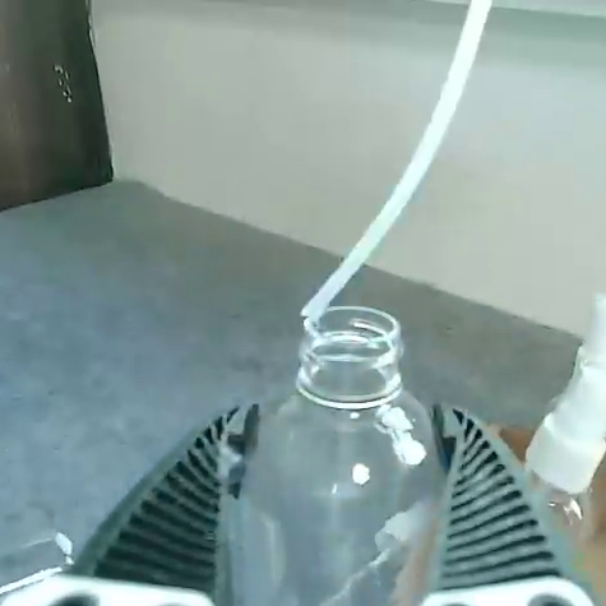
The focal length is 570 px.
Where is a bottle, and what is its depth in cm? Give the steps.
Location: (342, 484)
Edges: (243, 458), (440, 462)
Apparent size = sqrt((440 - 243)**2 + (462 - 458)**2) = 197 px
Actual size ~ 3.7 cm
Depth = focal length * actual size / apparent size = 570 * 3.7 / 197 = 10.7 cm
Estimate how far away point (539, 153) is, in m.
0.45
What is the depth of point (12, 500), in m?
0.31
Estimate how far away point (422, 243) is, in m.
0.54
